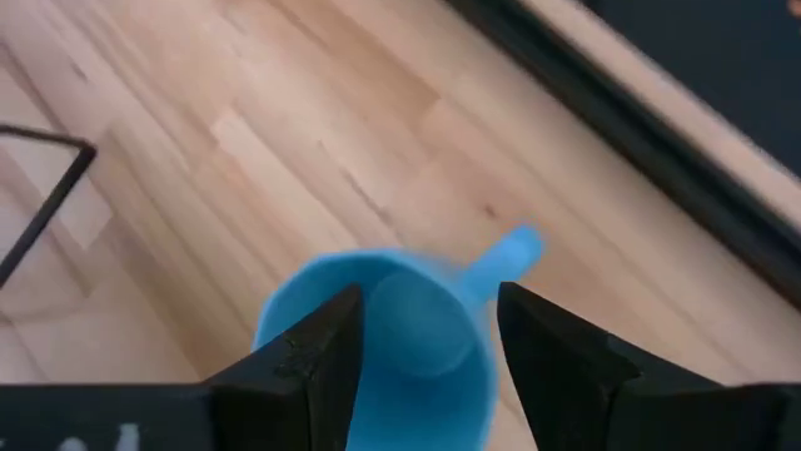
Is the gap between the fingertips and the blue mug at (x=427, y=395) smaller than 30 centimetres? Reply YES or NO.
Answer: YES
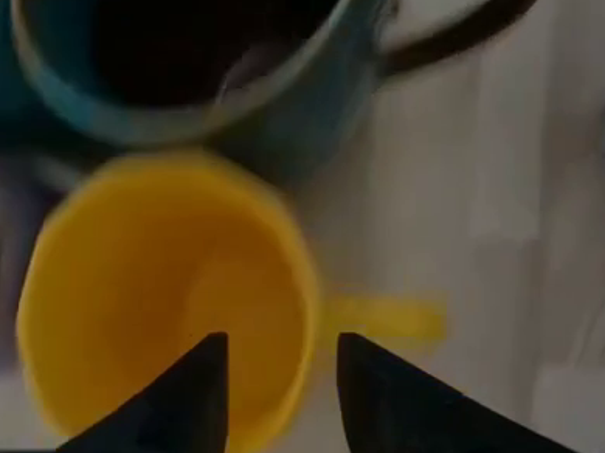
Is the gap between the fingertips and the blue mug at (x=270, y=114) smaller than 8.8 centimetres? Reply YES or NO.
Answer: YES
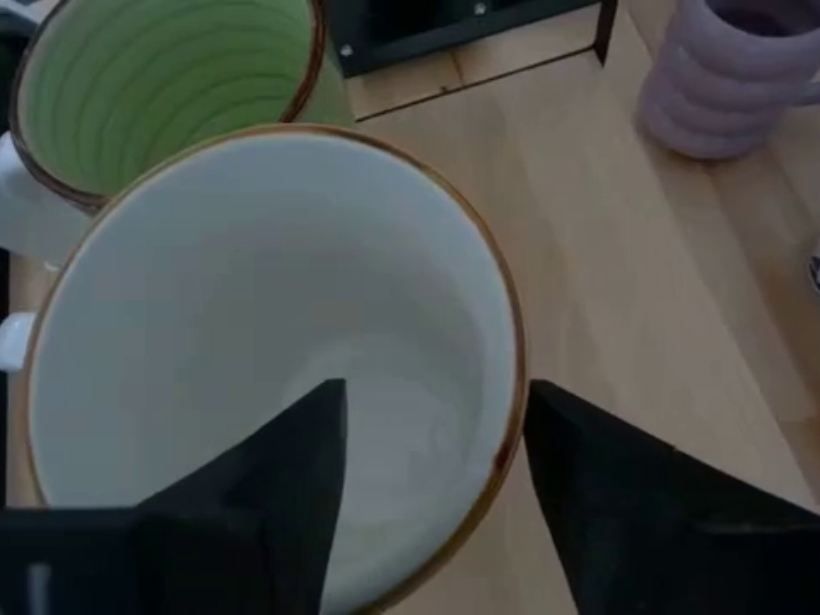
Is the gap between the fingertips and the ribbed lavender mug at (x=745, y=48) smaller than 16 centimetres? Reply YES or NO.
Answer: NO
